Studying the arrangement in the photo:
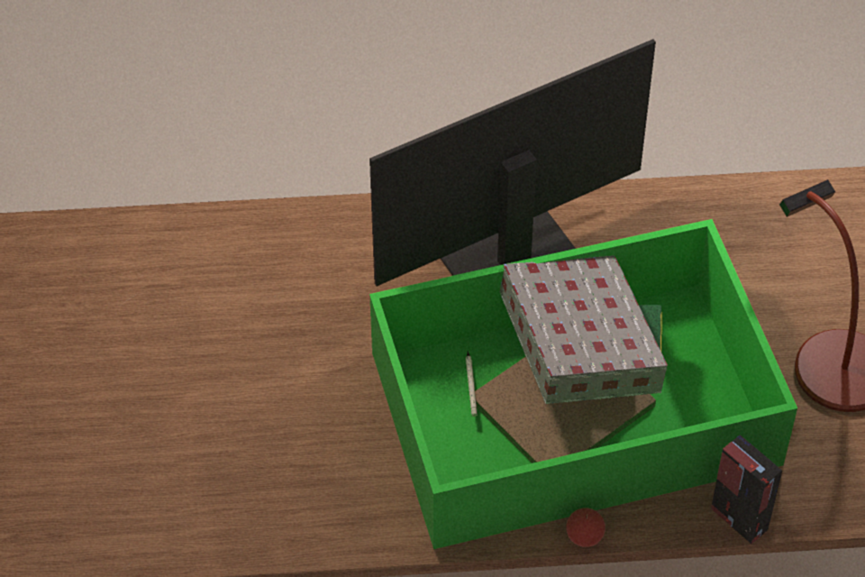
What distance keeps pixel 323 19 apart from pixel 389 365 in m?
1.728

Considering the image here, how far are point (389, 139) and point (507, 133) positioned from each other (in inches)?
51.24

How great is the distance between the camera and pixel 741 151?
4742 millimetres

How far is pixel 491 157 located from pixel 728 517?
0.705 meters

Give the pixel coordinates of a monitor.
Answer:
(509, 170)

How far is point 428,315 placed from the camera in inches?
140.78

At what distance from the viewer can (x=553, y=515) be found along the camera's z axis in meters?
3.425

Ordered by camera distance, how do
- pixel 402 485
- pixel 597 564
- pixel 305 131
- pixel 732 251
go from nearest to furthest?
pixel 402 485 < pixel 732 251 < pixel 597 564 < pixel 305 131

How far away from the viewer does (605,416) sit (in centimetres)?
353.2

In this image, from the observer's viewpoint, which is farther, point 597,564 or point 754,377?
point 597,564

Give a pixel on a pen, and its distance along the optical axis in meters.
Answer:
(471, 385), 3.563 meters

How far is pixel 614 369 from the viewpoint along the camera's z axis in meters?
3.352

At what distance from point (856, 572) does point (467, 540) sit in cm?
103.5

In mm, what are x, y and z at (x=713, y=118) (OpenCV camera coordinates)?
(636, -385, 4802)

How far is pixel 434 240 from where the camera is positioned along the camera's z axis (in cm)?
360.3

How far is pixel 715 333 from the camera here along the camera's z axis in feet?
12.010

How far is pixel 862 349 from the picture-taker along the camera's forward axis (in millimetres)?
3621

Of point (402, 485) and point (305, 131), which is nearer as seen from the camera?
point (402, 485)

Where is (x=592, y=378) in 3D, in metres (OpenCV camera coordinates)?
(0.253, 0.142, 3.349)
